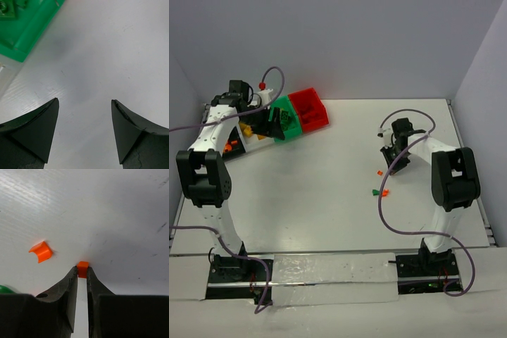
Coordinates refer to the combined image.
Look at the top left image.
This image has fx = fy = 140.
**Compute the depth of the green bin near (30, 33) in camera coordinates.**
Roughly 19.8 centimeters.

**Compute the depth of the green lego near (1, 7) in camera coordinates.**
Roughly 19.9 centimeters.

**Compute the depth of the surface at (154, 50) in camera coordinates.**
Roughly 34.0 centimeters.

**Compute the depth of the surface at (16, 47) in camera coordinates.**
Roughly 19.3 centimeters.

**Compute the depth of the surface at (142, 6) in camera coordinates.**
Roughly 29.9 centimeters.

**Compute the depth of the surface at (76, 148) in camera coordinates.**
Roughly 32.8 centimeters.

